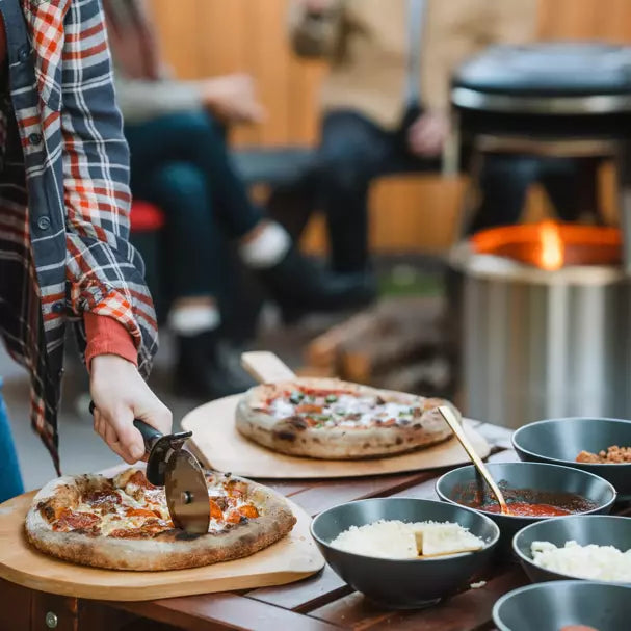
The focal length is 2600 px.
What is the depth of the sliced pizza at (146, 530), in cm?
261.8
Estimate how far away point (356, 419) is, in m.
2.963
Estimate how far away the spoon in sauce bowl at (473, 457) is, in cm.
263.1
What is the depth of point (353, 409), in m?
3.032
